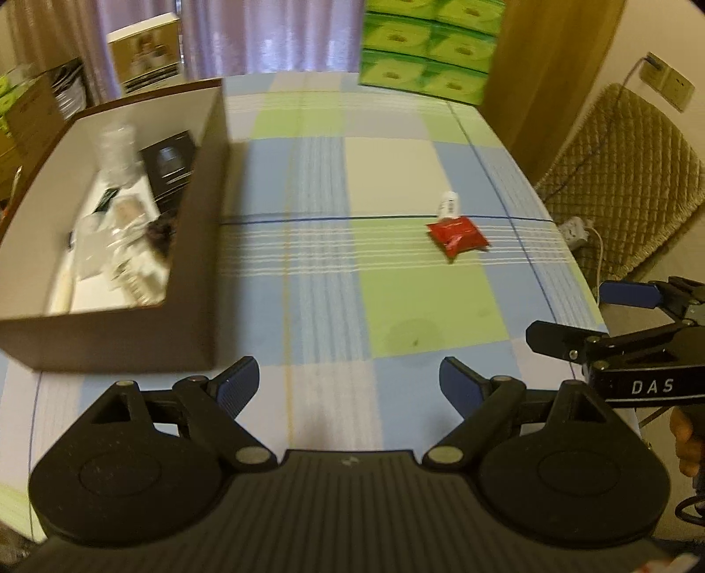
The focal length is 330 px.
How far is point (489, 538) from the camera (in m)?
0.037
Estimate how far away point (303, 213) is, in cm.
38.1
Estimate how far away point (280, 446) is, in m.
0.238
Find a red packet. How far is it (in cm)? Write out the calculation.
Position in the image: (456, 235)
Edges: (451, 218), (464, 251)
Span in the image = √((464 − 451)² + (251 − 218)²) = 35 px
True span ≈ 4.0 cm
Depth = focal length × true span / span in the image = 330 × 4.0 / 35 = 37.7 cm
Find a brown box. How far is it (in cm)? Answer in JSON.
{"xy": [172, 335], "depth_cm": 19.5}
